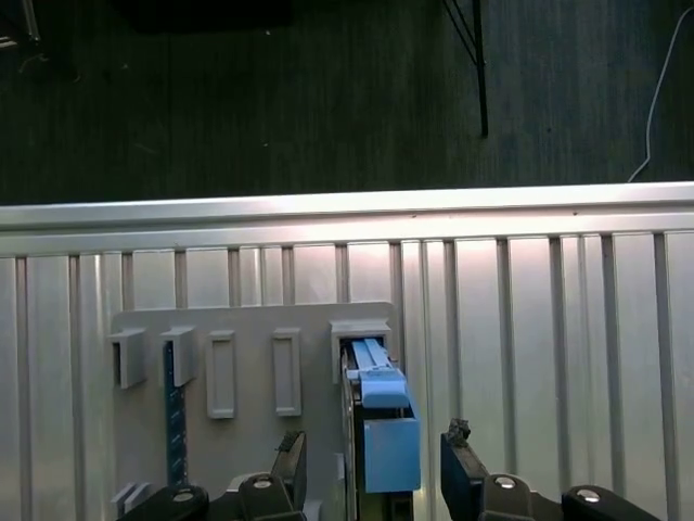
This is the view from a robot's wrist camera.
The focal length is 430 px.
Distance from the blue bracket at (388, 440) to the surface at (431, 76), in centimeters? 114.7 cm
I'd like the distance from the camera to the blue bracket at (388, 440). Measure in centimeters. 15.8 cm
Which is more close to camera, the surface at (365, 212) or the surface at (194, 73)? the surface at (365, 212)
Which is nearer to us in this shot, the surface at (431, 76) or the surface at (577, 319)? the surface at (577, 319)
